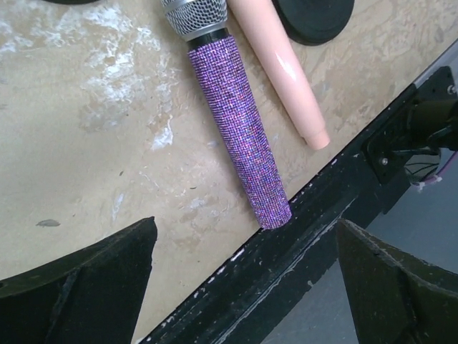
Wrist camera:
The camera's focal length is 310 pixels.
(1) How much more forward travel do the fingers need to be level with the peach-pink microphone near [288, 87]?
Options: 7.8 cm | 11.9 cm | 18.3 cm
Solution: 18.3 cm
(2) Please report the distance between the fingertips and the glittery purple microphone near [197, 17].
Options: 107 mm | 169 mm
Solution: 169 mm
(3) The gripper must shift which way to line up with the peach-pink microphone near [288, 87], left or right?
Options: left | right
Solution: right
